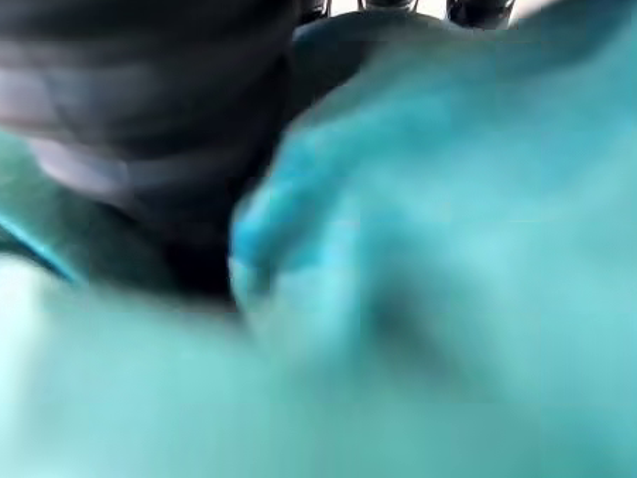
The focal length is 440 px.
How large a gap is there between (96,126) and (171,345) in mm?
38

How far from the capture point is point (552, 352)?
0.08m

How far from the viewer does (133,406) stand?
73mm

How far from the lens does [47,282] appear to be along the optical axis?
0.280 feet

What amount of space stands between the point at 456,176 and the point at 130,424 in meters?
0.08

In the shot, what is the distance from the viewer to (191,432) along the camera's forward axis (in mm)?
82

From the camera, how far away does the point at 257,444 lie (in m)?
0.08

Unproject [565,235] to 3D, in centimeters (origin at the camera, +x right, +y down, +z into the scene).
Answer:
(4.2, -0.1, 7.5)

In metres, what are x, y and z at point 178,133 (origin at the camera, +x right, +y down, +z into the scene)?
(-0.027, -0.020, 0.086)

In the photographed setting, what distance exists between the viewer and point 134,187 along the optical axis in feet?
0.30

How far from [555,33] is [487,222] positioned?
4.5 cm

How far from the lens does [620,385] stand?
71 millimetres

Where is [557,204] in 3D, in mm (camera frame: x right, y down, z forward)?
(43, -6, 77)

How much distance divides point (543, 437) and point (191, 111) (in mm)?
84

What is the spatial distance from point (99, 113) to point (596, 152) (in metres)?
0.09

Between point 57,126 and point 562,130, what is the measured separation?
3.49 inches

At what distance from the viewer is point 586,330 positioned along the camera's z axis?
0.07 metres

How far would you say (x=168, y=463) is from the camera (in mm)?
80

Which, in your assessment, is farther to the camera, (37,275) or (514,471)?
(37,275)

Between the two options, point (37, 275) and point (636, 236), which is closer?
point (636, 236)
